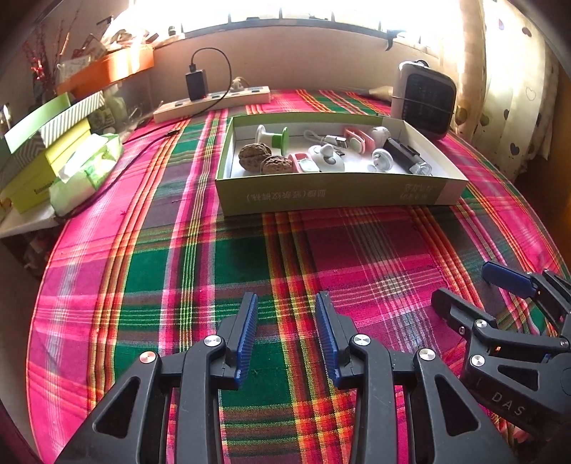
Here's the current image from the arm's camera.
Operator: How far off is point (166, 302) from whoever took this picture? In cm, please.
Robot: 12.7 cm
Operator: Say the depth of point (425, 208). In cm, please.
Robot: 18.1 cm
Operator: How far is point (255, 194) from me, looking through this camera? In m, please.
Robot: 0.156 m
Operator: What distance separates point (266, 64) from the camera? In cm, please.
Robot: 44.5 cm
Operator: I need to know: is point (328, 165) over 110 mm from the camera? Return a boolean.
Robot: true
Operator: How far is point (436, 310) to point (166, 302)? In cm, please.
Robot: 17.9 cm
